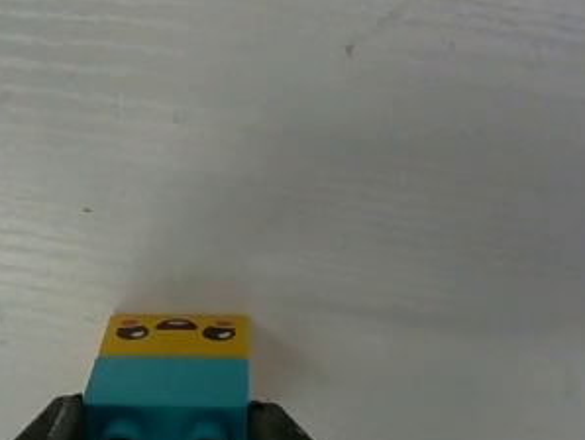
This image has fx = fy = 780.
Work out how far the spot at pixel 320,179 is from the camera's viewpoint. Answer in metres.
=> 0.164 metres.
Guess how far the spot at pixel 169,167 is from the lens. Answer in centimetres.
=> 16.1 centimetres.
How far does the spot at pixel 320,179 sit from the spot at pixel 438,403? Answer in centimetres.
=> 6.1 centimetres.
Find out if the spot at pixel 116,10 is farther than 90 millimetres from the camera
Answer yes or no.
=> Yes.
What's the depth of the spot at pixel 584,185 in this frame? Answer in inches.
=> 6.6 inches.
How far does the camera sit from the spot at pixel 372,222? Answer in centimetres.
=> 16.8 centimetres.
